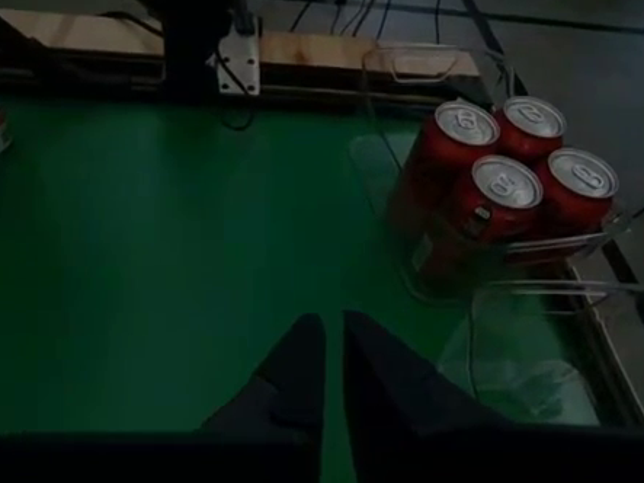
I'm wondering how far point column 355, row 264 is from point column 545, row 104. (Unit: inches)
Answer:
8.7 in
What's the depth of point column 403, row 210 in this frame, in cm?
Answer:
46.0 cm
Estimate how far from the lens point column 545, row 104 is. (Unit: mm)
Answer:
443 mm
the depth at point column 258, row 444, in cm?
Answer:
3.4 cm
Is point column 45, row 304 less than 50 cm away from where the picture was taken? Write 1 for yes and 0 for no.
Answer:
1
